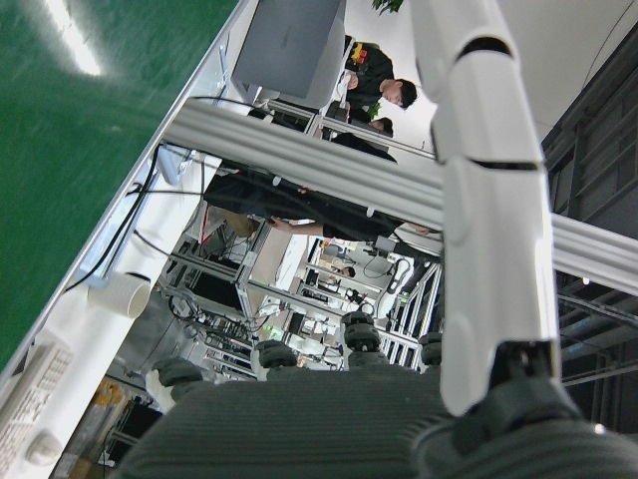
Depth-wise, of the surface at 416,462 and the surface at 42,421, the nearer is the surface at 416,462.
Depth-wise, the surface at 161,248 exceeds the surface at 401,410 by 110.7 cm.
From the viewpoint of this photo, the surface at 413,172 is 59.3 cm away.
